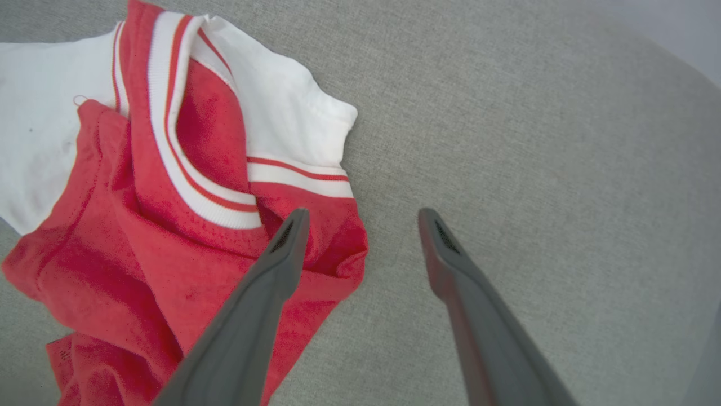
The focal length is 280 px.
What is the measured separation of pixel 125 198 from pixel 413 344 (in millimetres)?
194

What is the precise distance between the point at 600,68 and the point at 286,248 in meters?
0.281

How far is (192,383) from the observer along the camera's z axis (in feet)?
0.170

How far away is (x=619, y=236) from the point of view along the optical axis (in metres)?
0.208

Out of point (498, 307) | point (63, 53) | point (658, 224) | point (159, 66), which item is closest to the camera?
point (498, 307)

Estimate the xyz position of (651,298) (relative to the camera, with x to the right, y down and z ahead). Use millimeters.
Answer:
(245, 82, 215)

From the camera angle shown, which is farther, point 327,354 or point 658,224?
point 658,224

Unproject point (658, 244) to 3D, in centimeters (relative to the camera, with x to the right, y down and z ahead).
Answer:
(24.9, 3.6, 21.5)

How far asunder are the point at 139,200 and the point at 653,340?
0.387 m

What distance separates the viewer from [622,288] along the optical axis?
0.210 m

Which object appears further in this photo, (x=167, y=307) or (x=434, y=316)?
(x=434, y=316)

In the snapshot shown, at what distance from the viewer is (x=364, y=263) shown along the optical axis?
18.1 centimetres

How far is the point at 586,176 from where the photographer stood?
0.205m

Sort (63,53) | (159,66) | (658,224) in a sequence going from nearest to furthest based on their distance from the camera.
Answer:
(159,66) < (63,53) < (658,224)

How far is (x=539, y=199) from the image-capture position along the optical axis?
20.0cm

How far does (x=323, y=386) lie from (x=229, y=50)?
0.231m

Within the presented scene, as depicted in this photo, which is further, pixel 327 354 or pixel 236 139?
pixel 327 354

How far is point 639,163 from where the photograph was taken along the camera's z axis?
212mm

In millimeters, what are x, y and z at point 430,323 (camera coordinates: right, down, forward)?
(50, 87, 192)

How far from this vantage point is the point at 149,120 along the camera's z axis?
0.395 feet

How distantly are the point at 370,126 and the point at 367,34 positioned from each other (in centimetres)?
6.5

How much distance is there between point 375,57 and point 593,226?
208 mm

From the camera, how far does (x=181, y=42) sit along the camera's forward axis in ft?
0.399
